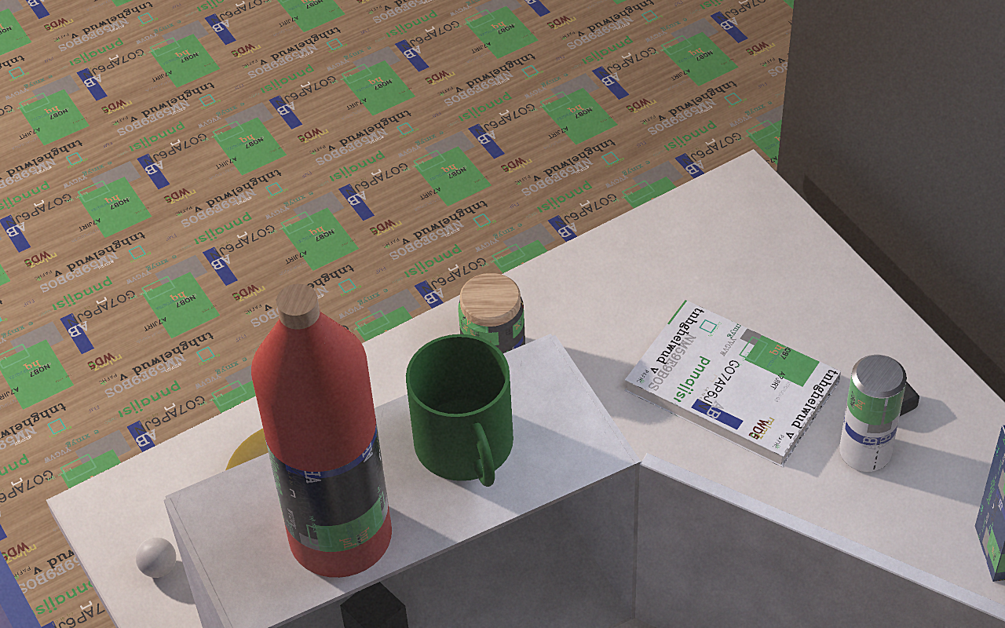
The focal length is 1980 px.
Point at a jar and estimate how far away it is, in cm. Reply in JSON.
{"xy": [493, 311], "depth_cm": 203.0}
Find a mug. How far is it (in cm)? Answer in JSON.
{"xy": [460, 388], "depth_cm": 174.2}
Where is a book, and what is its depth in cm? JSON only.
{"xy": [733, 382], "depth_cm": 206.4}
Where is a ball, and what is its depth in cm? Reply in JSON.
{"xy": [155, 557], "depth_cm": 193.5}
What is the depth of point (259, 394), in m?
1.481
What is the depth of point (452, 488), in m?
1.699
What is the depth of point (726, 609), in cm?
181.0
